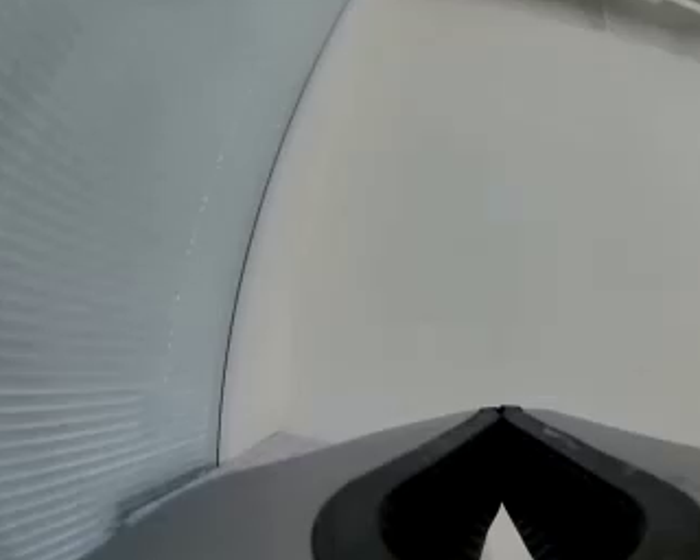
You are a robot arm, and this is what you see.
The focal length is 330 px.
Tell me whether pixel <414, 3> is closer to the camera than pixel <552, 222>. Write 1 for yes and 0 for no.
0
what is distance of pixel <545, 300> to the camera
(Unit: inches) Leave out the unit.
34.9
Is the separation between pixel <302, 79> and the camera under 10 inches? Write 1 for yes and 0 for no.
0
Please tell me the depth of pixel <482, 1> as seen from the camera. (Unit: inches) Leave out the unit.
46.5
